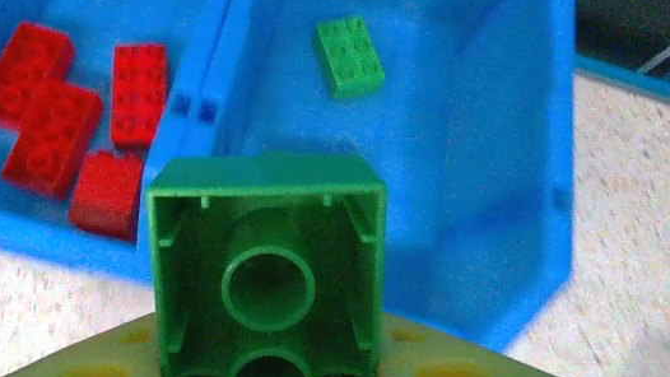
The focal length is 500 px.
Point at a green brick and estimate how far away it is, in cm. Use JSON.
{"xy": [345, 52], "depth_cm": 31.4}
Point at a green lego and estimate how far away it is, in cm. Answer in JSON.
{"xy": [266, 243], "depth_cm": 6.9}
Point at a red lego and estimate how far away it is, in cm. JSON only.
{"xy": [40, 52], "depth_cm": 30.2}
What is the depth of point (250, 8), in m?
0.214
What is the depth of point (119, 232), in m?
0.261
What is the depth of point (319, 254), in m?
0.082
